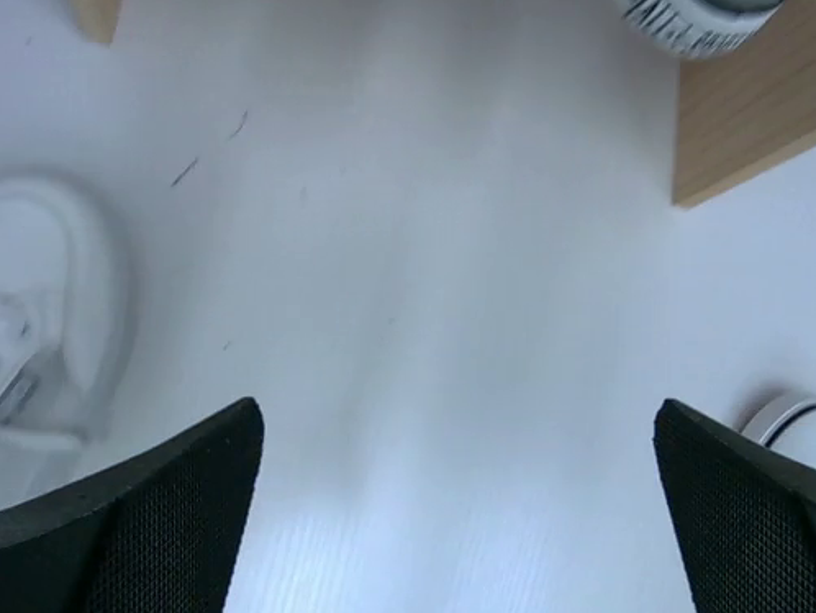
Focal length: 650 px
How far away from the viewer does the white sneaker seen at (30, 313) sit? No need to be exact.
Answer:
0.28m
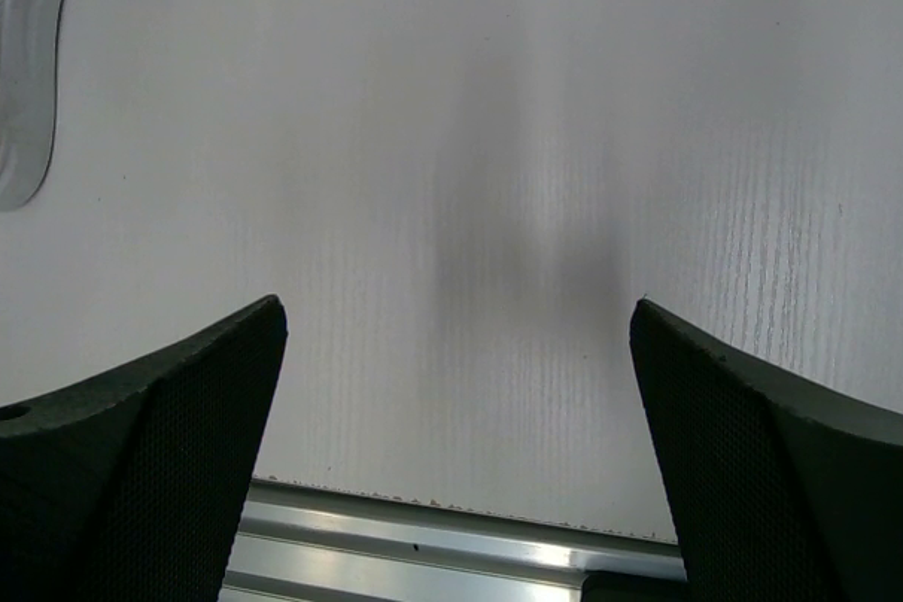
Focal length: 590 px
How far away from the viewer does the white shoe seen at (17, 36) sit? No need to be exact.
Answer:
0.29m
